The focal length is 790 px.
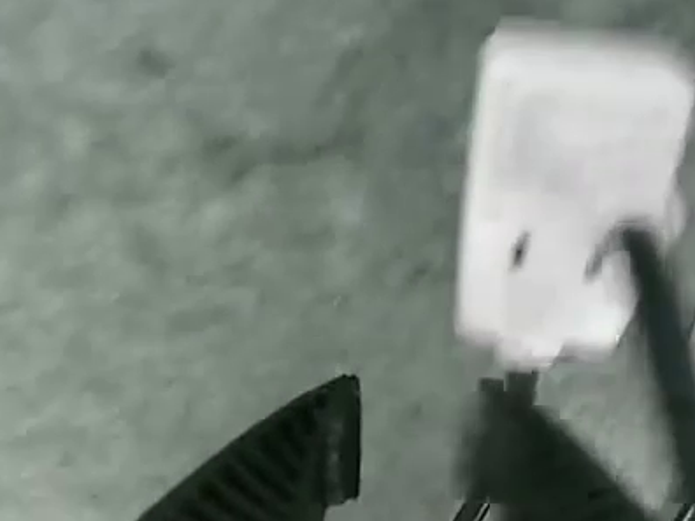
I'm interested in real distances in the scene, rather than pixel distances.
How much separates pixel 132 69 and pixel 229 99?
0.02 m

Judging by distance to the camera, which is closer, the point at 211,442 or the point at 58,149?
the point at 58,149

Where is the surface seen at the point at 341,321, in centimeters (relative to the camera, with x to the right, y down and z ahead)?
(-0.1, 1.2, 16.0)

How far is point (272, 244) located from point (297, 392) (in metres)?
0.04

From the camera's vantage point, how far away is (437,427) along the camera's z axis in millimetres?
171

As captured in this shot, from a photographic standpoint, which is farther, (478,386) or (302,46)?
(478,386)

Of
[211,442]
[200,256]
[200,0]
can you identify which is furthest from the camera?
[211,442]

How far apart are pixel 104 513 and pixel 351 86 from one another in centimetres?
12.4

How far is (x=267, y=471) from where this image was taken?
107 millimetres

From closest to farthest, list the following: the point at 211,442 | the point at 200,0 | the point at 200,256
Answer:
the point at 200,0, the point at 200,256, the point at 211,442

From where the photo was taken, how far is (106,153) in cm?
14.8

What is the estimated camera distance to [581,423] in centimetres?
16.6

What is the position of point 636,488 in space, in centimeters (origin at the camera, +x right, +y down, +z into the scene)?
(6.5, 5.1, 17.4)

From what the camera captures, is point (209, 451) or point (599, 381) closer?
point (599, 381)

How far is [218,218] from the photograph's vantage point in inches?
5.97

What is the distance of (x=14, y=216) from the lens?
6.20 inches

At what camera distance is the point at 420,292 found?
154mm

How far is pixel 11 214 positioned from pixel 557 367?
0.363 ft

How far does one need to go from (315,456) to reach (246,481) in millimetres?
11

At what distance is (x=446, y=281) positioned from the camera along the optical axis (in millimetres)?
152

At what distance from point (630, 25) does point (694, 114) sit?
0.02m

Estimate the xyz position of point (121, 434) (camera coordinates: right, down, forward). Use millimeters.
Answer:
(-50, 39, 184)

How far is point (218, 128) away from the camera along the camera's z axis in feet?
0.47
